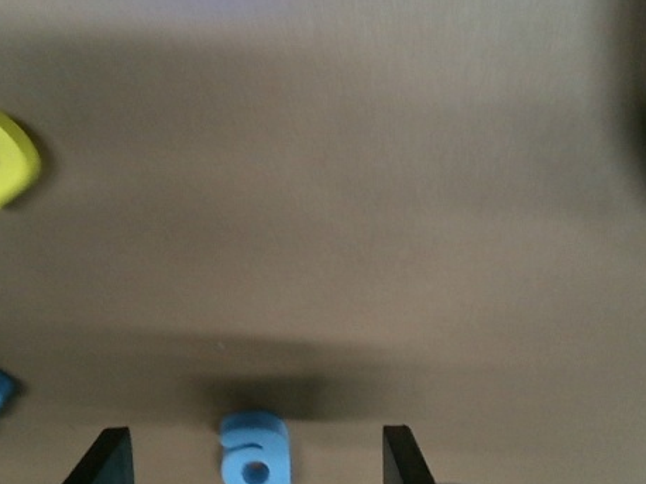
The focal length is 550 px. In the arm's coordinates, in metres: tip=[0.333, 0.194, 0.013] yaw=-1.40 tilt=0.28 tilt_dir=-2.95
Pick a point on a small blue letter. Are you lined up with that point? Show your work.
Small blue letter: pixel (256, 453)
Spot straight below the gripper: (260, 398)
Error right in the picture ~ -0.001 m
Error up in the picture ~ -0.018 m
Picture right, in the arm's axes = (cos(yaw), sin(yaw)) = (cos(-1.40), sin(-1.40)) = (0.170, -0.985)
Picture up, in the arm's axes = (-sin(yaw), cos(yaw)) = (0.985, 0.170)
Move = error right * picture right + error up * picture up = -0.001 * (0.170, -0.985) + (-0.018) * (0.985, 0.170) = (-0.018, -0.002) m
New position = tip + move = (0.333, 0.194) + (-0.018, -0.002) = (0.315, 0.192) m
Length of the move = sqrt((-0.018)**2 + (-0.002)**2) = 0.018 m
Lined up (within 0.02 m)? 0.018 < 0.02, so yes
